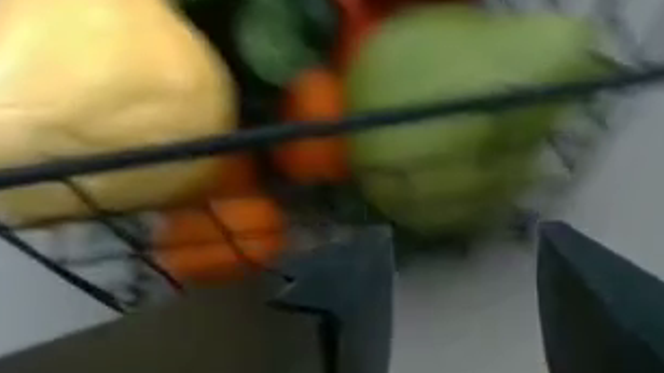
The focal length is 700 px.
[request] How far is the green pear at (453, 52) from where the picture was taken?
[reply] Roughly 211 mm.
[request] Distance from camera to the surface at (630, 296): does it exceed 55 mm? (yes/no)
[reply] Yes.
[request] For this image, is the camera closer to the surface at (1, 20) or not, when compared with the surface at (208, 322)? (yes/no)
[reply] No.
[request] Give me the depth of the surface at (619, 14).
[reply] Roughly 319 mm.
